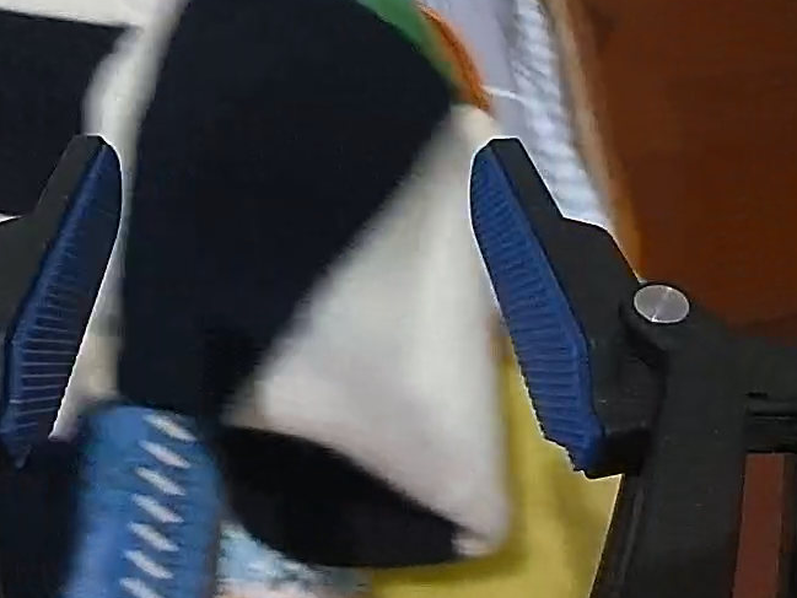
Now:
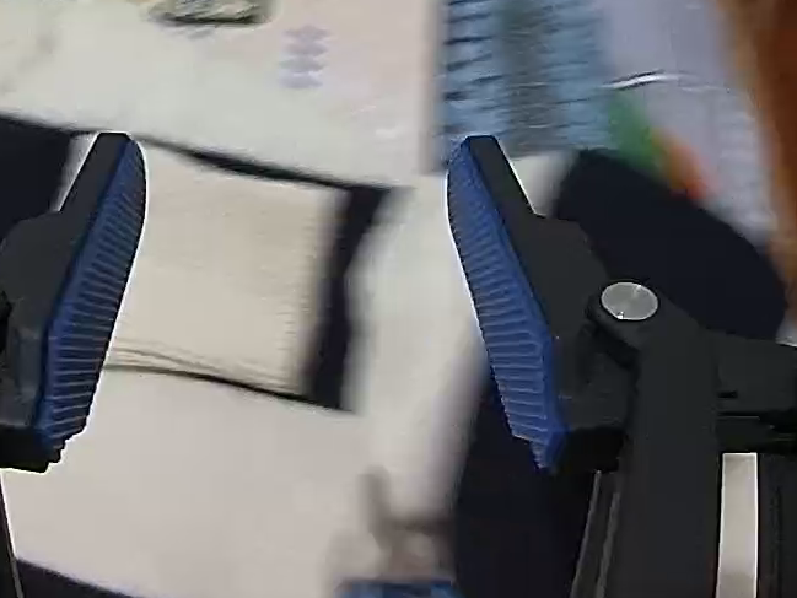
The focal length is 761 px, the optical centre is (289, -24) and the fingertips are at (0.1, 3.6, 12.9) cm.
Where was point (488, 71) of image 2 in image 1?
out of view
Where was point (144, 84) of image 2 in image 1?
out of view
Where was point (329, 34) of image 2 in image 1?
out of view
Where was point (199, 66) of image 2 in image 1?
out of view
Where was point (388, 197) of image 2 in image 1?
[125, 32]
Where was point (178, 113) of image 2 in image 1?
out of view
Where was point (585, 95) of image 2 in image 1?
out of view
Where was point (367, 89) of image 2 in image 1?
out of view
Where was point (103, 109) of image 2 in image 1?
out of view
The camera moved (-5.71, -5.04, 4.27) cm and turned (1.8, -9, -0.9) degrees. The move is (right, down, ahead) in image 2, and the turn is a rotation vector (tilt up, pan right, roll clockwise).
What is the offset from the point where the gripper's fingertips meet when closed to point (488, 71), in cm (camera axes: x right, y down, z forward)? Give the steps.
Same point in image 1: out of view, so can't triangulate
Depth by eye ~ 33.8 cm
Right of the camera ~ 9.1 cm
Down from the camera ~ 4.4 cm
From the fingertips = (right, down, depth) - fingertips = (9.1, 4.4, 33.8) - (0.1, 3.6, 12.9) = (9.0, 0.8, 20.9) cm
Is that point where the fingertips would close? no
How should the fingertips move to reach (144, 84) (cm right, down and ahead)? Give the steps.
Same point in image 1: out of view, so can't triangulate
Depth by eye ~ 35.2 cm
Right of the camera = (x - centre x) * depth / focal length = (144 - 289) * 35.2 / 761 = -6.7 cm
Down from the camera = (y - centre y) * depth / focal length = (84 - (-24)) * 35.2 / 761 = 5.0 cm
From the fingertips = (right, down, depth) - fingertips = (-6.7, 5.0, 35.2) - (0.1, 3.6, 12.9) = (-6.8, 1.4, 22.3) cm
Is that point where the fingertips would close? no
